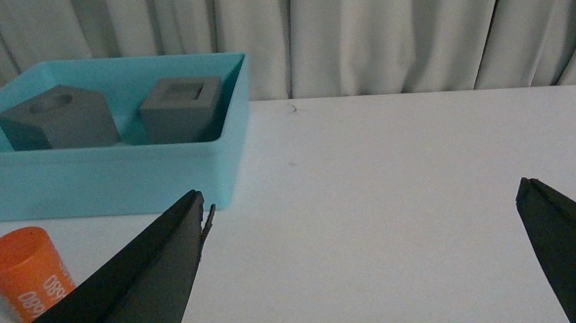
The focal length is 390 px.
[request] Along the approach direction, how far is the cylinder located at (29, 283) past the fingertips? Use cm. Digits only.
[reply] 12.3
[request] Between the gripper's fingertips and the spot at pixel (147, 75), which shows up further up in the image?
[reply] the spot at pixel (147, 75)
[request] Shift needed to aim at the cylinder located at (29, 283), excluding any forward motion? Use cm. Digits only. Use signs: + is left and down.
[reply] +23.9, +21.2
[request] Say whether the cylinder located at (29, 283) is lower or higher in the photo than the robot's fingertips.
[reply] lower
